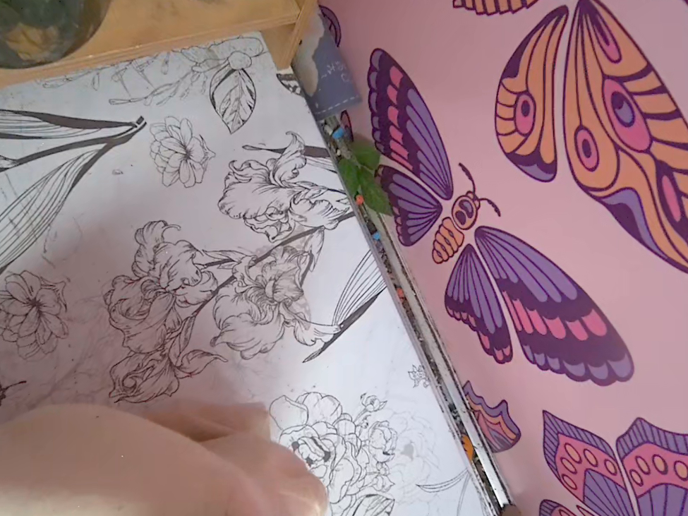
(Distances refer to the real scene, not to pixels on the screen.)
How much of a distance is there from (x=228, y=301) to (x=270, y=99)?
19.4cm

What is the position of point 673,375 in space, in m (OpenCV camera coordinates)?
(0.201, 0.069, 0.318)

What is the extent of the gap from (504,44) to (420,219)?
0.172 metres

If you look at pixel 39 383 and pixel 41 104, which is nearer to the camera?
pixel 39 383

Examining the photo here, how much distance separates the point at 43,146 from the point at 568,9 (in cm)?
39.0

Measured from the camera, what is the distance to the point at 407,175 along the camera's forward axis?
0.473 metres

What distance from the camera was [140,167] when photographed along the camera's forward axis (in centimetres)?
40.2

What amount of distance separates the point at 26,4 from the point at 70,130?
0.128 m

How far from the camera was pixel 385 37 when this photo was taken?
43.7 cm

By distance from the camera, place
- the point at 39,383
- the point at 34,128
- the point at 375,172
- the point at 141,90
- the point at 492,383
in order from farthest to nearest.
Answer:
the point at 375,172 → the point at 492,383 → the point at 141,90 → the point at 34,128 → the point at 39,383

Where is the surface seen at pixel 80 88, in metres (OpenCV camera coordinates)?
(-0.232, -0.138, 0.401)

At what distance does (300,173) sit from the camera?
457 mm

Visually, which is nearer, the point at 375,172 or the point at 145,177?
the point at 145,177

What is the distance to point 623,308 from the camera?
0.332m

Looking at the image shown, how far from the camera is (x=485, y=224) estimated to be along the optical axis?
0.409 metres

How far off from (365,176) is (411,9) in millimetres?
158

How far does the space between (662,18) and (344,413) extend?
32.1 centimetres

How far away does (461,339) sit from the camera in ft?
1.598

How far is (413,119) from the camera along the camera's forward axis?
0.440m

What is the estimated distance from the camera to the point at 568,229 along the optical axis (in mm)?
346

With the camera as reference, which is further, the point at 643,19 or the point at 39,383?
the point at 39,383

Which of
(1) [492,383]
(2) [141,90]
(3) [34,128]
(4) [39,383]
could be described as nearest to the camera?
(4) [39,383]

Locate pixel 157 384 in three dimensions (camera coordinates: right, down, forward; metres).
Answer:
(-0.149, 0.094, 0.359)
